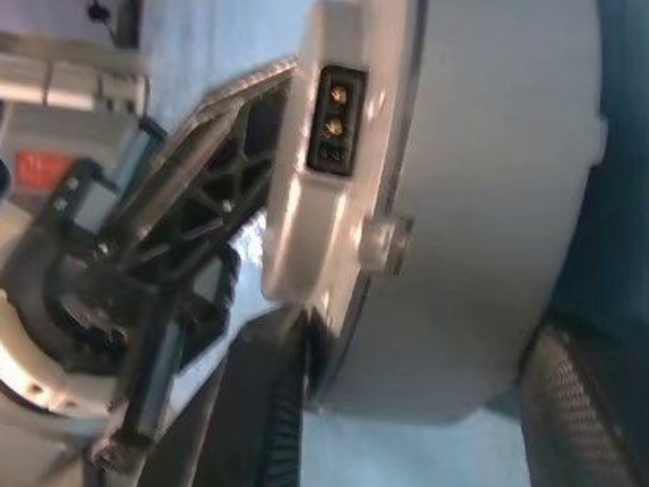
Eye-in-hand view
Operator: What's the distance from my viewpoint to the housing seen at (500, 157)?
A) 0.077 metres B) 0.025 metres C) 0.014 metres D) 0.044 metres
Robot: A)
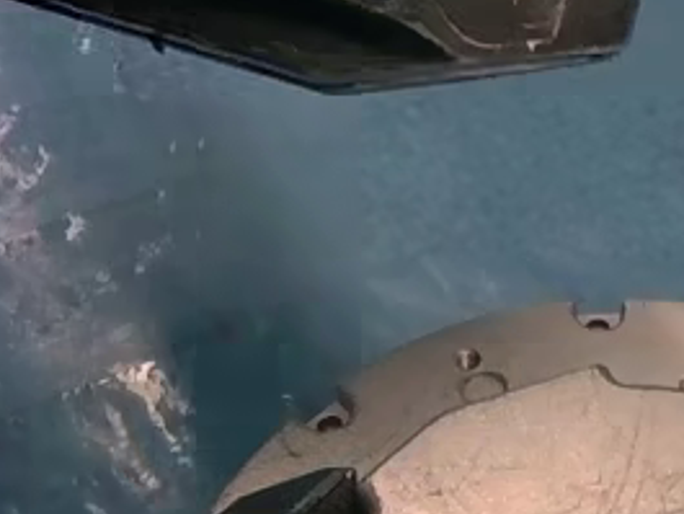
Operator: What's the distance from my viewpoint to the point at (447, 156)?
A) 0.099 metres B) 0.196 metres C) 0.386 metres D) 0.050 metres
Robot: B)
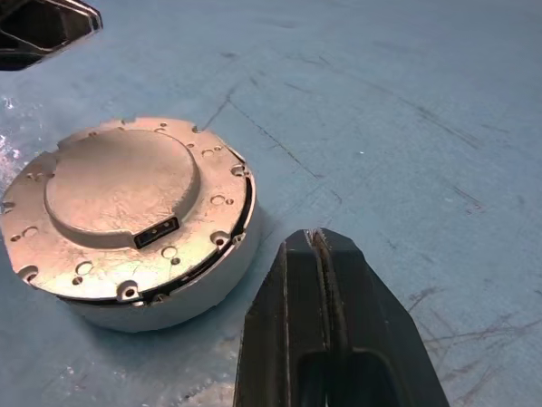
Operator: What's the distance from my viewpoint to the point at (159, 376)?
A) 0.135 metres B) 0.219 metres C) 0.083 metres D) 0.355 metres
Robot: A)
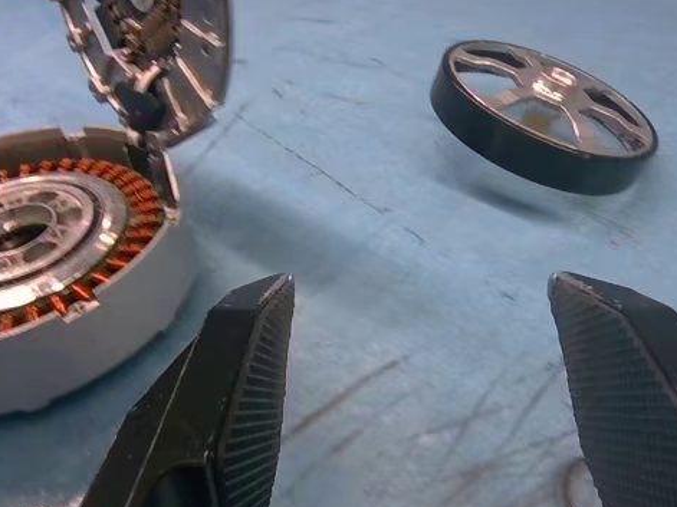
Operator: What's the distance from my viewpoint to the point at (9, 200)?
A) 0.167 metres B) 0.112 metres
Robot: A)
